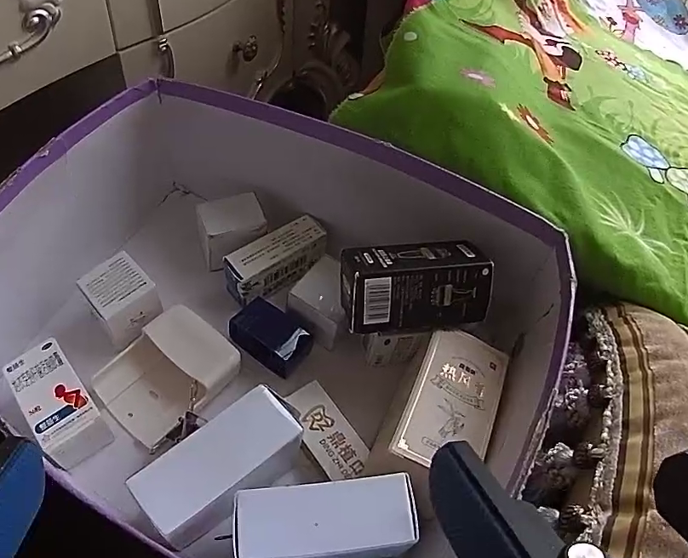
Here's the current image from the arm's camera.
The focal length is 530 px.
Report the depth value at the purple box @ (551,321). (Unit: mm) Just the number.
269
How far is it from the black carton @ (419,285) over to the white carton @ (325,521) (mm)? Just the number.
134
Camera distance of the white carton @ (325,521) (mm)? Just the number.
220
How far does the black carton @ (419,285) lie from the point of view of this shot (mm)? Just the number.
287
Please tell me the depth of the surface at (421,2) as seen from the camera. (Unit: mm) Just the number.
368
